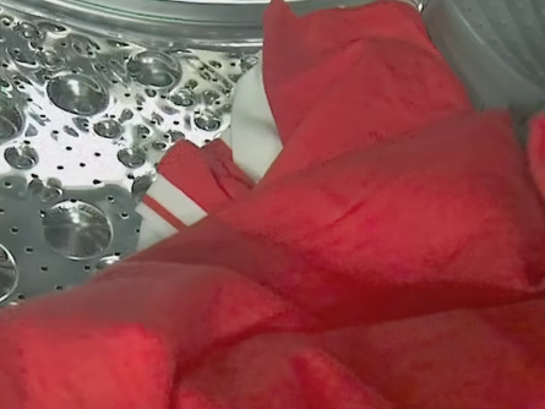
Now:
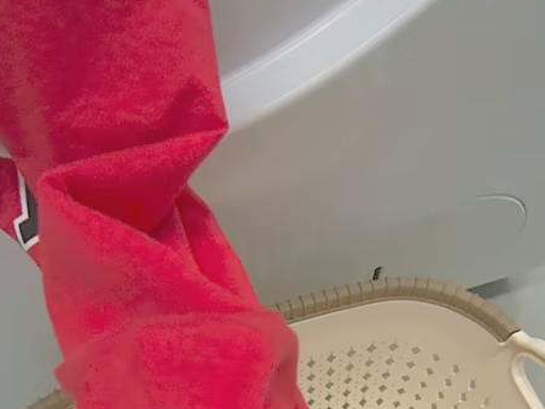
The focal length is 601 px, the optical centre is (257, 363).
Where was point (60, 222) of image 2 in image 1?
moved
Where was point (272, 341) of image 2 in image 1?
moved
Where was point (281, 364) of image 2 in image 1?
moved
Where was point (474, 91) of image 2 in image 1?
out of view
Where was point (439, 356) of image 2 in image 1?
out of view
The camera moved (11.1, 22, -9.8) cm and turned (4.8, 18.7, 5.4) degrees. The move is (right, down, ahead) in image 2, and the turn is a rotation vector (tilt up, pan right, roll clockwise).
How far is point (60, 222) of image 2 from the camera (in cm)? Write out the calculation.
Same point in image 1: it moved, so can't triangulate
Depth by eye ≈ 14.8 cm
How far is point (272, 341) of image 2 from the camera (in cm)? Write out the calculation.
Same point in image 1: it moved, so can't triangulate
Depth by eye ≈ 12.0 cm
